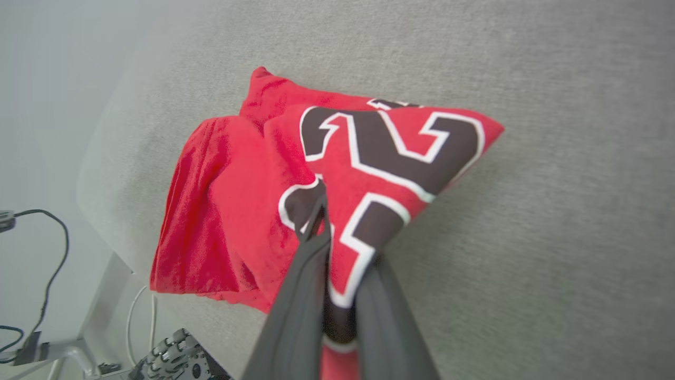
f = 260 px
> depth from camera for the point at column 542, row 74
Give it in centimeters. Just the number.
14.5
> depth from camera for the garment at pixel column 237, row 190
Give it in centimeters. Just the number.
17.1
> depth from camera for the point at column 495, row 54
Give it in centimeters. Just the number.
16.1
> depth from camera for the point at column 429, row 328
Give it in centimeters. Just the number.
14.0
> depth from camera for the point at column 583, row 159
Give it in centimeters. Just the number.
12.6
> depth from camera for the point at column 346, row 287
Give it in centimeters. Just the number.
6.8
